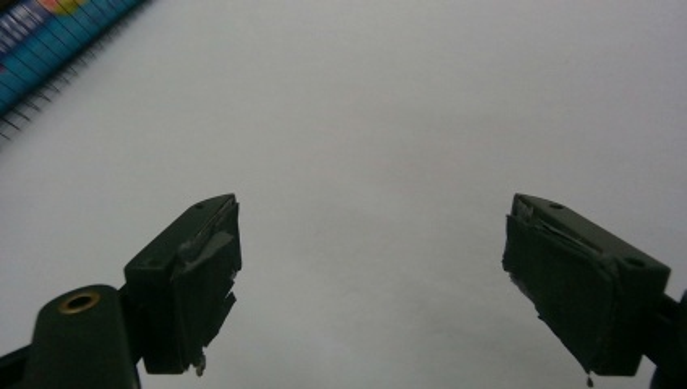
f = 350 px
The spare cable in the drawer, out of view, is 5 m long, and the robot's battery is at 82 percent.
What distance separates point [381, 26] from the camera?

Around 26.4 cm.

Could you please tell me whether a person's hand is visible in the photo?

No, there isn't one.

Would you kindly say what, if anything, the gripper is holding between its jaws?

The gripper isn't holding anything.

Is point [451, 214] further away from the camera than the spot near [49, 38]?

No.

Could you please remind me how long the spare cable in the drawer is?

The spare cable is 5 m long.

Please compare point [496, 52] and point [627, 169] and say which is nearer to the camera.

Point [627, 169].

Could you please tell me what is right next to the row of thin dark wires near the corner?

A mostly blue, printed item

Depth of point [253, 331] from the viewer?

Around 17.3 cm.

